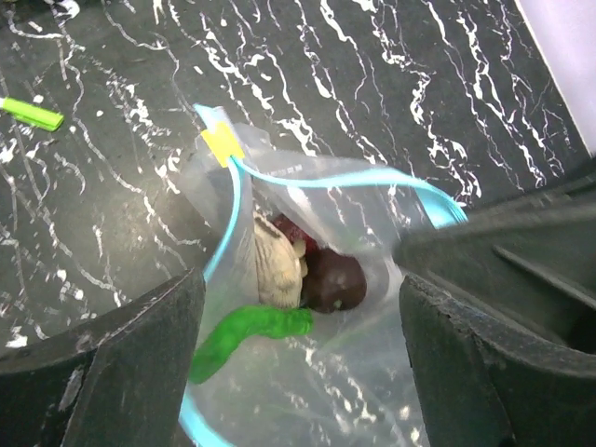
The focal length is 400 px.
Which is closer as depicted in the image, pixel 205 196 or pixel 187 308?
pixel 187 308

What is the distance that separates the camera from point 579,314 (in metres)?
0.148

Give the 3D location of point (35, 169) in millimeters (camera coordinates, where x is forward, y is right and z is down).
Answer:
(343, -223, -46)

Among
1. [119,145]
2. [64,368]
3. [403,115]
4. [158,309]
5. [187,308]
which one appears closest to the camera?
[64,368]

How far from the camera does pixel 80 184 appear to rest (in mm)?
354

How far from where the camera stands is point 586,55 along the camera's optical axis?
56.3 centimetres

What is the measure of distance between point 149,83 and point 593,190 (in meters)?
0.364

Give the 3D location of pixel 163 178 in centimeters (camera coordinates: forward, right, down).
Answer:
(37.9, -12.5, -4.2)

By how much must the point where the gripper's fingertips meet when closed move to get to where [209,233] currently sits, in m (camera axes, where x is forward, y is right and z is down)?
(0.240, -0.086, -0.011)

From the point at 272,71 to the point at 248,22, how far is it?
0.180ft

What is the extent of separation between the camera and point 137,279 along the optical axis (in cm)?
36.4

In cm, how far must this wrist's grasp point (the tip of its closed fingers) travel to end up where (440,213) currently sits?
6.0

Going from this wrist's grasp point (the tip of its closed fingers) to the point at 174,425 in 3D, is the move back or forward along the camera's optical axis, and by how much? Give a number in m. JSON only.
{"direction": "back", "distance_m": 0.031}

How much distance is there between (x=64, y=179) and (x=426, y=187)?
12.64 inches

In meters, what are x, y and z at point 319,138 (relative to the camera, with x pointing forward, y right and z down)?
(0.438, 0.024, -0.092)

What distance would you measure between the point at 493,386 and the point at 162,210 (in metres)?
0.347

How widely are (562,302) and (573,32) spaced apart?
23.21 inches

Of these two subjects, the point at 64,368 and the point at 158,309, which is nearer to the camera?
the point at 64,368

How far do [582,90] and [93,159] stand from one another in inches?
25.84

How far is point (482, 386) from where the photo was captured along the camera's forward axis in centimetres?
7.6

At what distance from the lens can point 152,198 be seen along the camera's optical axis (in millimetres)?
374

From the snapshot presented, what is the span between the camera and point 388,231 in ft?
0.532

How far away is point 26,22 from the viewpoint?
0.350 m

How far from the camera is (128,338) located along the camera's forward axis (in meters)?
0.089

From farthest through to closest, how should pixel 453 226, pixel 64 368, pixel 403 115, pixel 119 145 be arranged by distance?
pixel 403 115 > pixel 119 145 > pixel 453 226 > pixel 64 368

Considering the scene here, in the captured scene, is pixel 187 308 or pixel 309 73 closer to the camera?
pixel 187 308

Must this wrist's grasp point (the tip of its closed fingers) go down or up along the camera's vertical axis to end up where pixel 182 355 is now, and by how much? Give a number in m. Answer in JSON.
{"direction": "down", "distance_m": 0.021}
